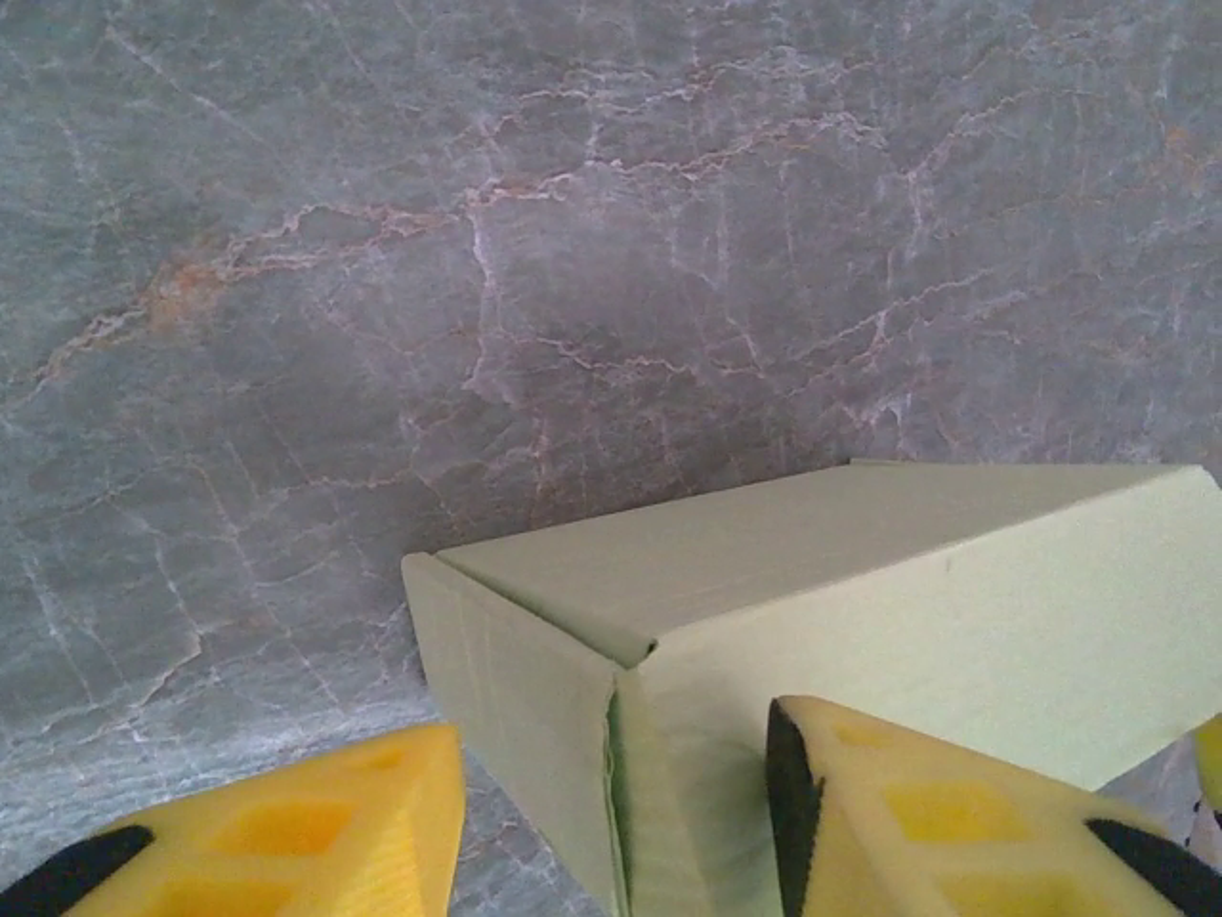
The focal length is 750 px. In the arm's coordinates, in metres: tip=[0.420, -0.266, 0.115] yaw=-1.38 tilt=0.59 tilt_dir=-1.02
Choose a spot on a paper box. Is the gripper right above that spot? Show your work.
Paper box: at (1024, 616)
Spot straight below the gripper: (595, 723)
Error right in the picture: about 0.079 m
Error up in the picture: about -0.002 m
Picture right, in the arm's axes = (cos(yaw), sin(yaw)) = (cos(-1.38), sin(-1.38)) = (0.190, -0.982)
Picture up, in the arm's axes = (-sin(yaw), cos(yaw)) = (0.982, 0.190)
Move = error right * picture right + error up * picture up = 0.079 * (0.190, -0.982) + (-0.002) * (0.982, 0.190) = (0.013, -0.078) m
Target = tip + move = (0.420, -0.266) + (0.013, -0.078) = (0.433, -0.344) m
Distance to move = sqrt(0.013^2 + (-0.078)^2) = 0.079 m
Lined up (within 0.02 m)? 0.079 >= 0.02, so no
